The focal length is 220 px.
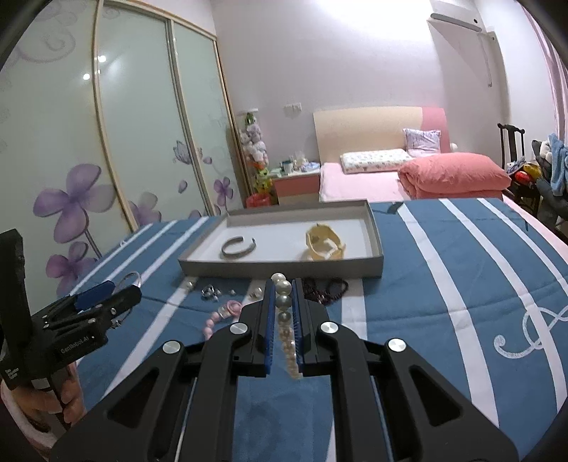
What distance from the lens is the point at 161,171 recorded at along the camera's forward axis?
124.4cm

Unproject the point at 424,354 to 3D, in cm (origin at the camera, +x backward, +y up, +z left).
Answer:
(-15.4, -12.0, -13.6)

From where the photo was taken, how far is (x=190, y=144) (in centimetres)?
150.9

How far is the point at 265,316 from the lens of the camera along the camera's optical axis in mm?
90

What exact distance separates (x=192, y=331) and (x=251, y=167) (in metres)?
2.143

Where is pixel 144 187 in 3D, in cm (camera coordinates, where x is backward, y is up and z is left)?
(-109.9, 25.4, 82.9)

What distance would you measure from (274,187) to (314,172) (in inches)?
18.37

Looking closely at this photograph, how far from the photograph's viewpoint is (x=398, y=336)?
184 mm

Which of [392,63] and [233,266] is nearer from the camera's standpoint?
[233,266]

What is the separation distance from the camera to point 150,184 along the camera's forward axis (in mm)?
1150

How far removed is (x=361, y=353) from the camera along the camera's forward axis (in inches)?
2.48

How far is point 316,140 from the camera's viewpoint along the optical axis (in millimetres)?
2136

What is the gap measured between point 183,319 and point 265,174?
6.840 ft

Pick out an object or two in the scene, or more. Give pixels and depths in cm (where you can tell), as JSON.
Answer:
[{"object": "watch", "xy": [325, 245], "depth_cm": 35.6}, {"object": "cuff", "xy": [239, 247], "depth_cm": 41.6}, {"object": "bed", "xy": [444, 284], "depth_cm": 22.2}, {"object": "pink bracelet", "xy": [220, 316]}, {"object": "bead bracelet", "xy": [328, 289]}, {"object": "tray", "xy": [284, 268]}]

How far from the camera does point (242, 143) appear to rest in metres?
2.090

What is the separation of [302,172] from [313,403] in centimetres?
202.3

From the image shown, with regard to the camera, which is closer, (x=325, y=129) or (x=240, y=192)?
(x=325, y=129)

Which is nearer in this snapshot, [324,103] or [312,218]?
[312,218]
